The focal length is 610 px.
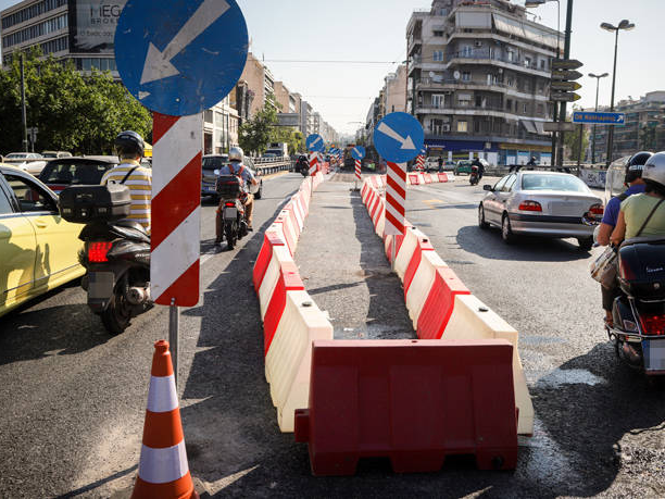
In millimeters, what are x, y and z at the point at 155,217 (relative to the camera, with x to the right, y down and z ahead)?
(-964, -172, 3349)

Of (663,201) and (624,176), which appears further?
(624,176)

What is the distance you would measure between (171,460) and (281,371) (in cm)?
130

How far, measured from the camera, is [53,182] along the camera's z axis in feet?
36.5

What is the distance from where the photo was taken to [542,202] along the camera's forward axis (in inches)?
448

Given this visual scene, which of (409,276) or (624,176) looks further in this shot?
(409,276)

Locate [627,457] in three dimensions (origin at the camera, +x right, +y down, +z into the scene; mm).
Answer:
(1653, 1163, 3390)

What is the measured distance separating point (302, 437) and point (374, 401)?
44 centimetres

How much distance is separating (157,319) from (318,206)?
1419cm

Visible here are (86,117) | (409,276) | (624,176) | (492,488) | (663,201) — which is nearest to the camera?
(492,488)

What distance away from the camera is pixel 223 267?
9.05 meters

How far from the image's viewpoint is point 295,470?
3199 mm

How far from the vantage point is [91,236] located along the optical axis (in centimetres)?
548

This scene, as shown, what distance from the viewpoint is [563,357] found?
517 centimetres

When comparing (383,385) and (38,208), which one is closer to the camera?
(383,385)

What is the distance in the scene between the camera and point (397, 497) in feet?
9.62

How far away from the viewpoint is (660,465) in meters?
3.29

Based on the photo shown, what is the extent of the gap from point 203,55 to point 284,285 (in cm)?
223

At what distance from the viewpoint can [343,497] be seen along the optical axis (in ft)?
9.60

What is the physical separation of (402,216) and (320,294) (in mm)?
2220

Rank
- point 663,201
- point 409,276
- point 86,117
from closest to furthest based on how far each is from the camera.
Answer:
point 663,201 → point 409,276 → point 86,117

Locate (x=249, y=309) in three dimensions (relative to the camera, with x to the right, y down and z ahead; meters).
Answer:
(-0.90, 0.65, 6.63)

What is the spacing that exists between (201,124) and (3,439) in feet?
6.98
